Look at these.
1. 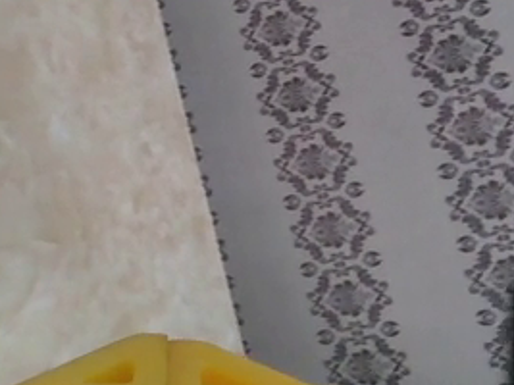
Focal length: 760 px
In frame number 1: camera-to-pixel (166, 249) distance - 532 mm
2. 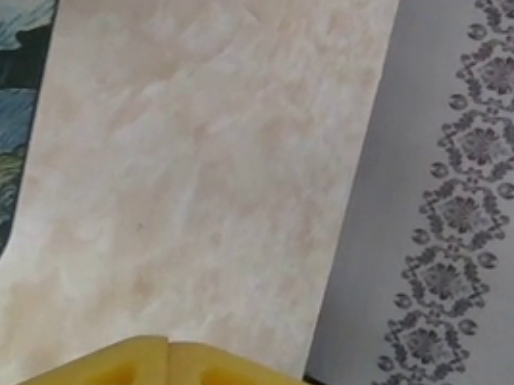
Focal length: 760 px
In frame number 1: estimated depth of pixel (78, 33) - 473 mm
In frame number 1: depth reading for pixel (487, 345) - 646 mm
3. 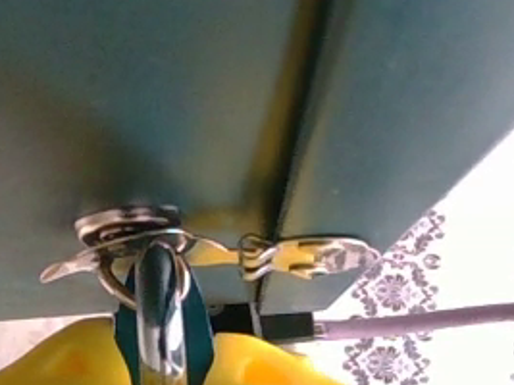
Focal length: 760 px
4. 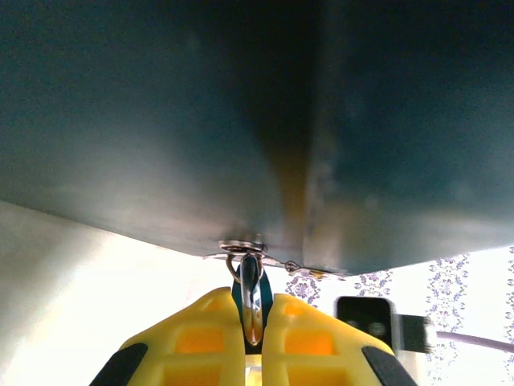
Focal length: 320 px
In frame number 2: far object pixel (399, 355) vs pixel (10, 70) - Pixel (399, 355)
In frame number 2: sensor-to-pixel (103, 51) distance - 300 mm
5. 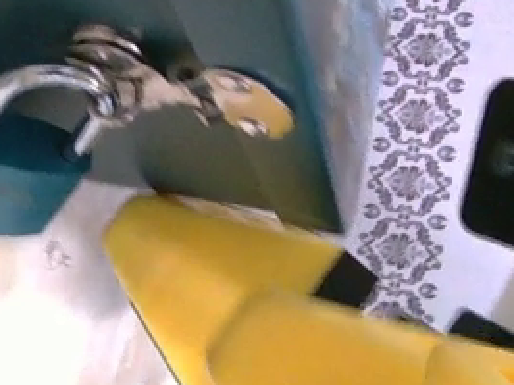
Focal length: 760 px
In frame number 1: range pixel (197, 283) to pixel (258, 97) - 188 mm
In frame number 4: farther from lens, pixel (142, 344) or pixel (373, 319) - Pixel (373, 319)
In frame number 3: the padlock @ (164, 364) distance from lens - 76 mm
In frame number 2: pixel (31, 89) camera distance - 169 mm
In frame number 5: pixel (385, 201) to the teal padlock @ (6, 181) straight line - 594 mm
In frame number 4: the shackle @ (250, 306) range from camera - 78 mm
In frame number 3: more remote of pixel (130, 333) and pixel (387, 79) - Pixel (130, 333)
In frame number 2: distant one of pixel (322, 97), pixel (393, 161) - Pixel (393, 161)
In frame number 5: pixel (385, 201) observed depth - 693 mm
